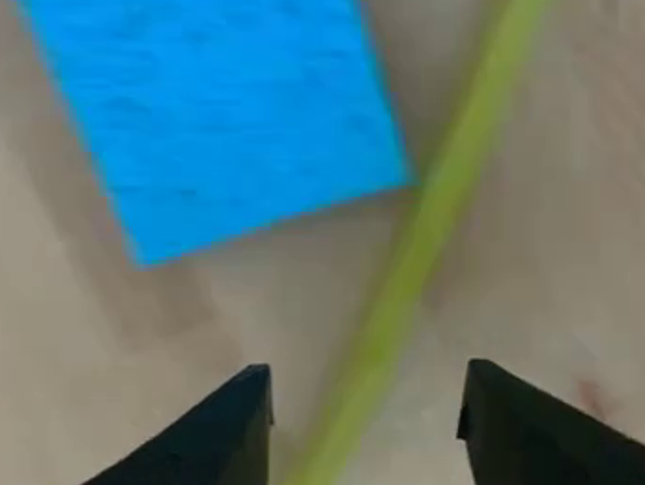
how far the yellow-green brush seen at <434, 203> from gripper fingers
Measure in centimeters. No need to be exact. 4
Looking at the wrist camera feed, what's the up/down separation between the blue sponge seen at <199, 85> and the gripper's pointing line (centimeters)? No need to be exact. Positive means up. 5
From the fingertips, how far forward (along the gripper axis) is the blue sponge seen at <199, 85> (centimeters)? No need to be exact. 3
